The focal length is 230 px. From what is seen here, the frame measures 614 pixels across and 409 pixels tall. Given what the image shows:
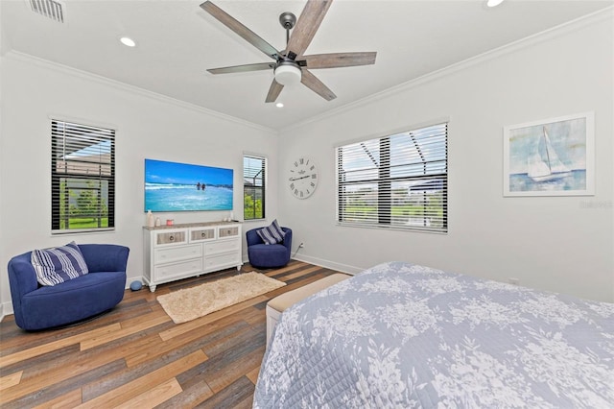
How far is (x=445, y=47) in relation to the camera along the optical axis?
2541 mm

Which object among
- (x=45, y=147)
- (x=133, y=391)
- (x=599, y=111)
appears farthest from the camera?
(x=45, y=147)

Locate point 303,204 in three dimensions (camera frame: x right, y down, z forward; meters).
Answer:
(-0.07, 0.01, 4.80)

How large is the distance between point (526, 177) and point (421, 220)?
3.89ft

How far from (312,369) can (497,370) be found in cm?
71

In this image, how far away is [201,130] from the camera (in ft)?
13.6

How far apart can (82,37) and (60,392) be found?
311 cm

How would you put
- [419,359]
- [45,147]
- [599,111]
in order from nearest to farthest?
[419,359] < [599,111] < [45,147]

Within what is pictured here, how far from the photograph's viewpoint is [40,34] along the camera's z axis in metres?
2.31

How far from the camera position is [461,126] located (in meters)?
2.87

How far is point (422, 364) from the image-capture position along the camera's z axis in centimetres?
87

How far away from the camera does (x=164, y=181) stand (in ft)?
12.2

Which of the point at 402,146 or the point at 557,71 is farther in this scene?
the point at 402,146

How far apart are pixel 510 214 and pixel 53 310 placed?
467 centimetres

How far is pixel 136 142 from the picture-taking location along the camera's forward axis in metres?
3.48

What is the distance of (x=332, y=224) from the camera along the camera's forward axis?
14.1ft

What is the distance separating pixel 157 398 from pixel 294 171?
13.4ft

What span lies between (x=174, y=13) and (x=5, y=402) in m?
3.05

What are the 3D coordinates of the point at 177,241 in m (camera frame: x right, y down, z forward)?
(-1.94, 0.55, 3.48)

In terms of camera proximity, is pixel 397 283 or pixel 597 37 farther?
pixel 597 37

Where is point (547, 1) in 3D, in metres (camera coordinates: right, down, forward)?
(2.03, -1.71, 1.97)

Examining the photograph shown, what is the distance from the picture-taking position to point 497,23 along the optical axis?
7.23 ft

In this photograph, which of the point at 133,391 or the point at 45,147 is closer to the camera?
the point at 133,391
